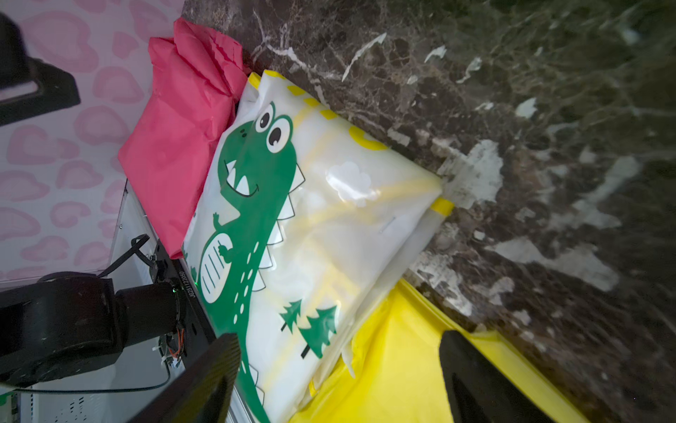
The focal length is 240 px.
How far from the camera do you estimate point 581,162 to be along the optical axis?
110 mm

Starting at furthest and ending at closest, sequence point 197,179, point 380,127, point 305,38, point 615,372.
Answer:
point 197,179 → point 305,38 → point 380,127 → point 615,372

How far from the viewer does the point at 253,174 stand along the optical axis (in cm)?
18.3

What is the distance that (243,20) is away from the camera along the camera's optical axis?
27.0 centimetres

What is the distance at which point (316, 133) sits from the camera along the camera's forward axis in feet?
0.499

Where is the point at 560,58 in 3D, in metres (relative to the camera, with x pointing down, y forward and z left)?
(-0.070, 0.115, -0.110)

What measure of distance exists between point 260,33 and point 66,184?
467mm

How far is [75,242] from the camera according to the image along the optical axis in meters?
0.488

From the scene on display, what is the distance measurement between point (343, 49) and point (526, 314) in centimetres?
20.4

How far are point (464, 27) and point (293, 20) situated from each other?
15.6cm

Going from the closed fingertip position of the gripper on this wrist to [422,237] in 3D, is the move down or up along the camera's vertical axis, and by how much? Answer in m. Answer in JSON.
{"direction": "up", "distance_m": 0.037}

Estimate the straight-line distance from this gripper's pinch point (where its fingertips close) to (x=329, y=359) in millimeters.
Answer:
72

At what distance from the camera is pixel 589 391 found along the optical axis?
0.107m

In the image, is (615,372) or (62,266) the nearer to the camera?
(615,372)

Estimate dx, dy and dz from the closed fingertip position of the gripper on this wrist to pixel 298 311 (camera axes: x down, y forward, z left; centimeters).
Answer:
(1.2, 6.5, 2.5)

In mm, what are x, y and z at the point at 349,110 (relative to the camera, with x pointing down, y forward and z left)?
(-73, 185, -12)

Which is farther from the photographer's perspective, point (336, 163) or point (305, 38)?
point (305, 38)

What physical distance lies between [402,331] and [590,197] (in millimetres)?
111

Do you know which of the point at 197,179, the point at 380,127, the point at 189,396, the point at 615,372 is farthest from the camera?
the point at 197,179

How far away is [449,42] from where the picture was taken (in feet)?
0.473

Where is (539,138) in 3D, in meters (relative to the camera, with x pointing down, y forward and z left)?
(-0.034, 0.119, -0.103)

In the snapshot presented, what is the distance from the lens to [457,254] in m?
0.139

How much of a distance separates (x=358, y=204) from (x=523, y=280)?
3.64 inches

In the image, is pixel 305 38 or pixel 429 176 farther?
pixel 305 38

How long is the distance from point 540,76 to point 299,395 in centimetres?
22.6

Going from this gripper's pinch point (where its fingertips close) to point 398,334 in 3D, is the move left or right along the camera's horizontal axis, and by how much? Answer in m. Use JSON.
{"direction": "right", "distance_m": 0.038}

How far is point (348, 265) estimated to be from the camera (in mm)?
144
